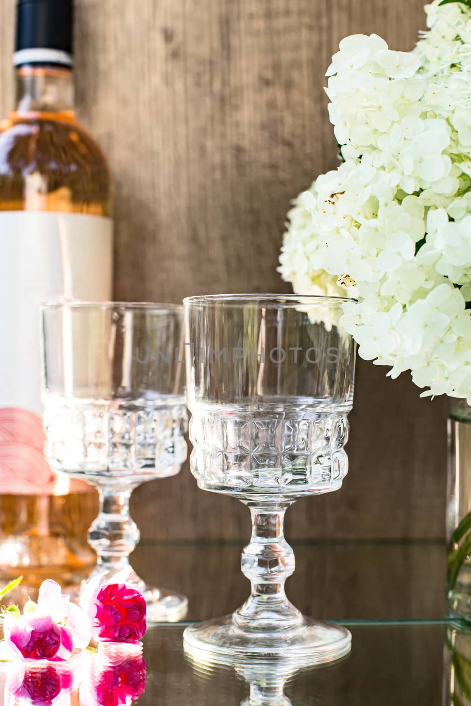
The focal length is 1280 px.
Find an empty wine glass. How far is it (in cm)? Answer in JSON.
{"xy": [268, 447], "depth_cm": 51.2}
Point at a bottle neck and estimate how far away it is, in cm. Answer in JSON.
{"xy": [44, 90], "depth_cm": 67.1}
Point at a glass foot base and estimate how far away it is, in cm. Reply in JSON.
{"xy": [267, 642], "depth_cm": 51.3}
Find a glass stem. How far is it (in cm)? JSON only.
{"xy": [268, 572], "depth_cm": 52.7}
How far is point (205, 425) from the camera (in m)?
0.527
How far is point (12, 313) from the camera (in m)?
0.634
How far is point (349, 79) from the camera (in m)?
0.497
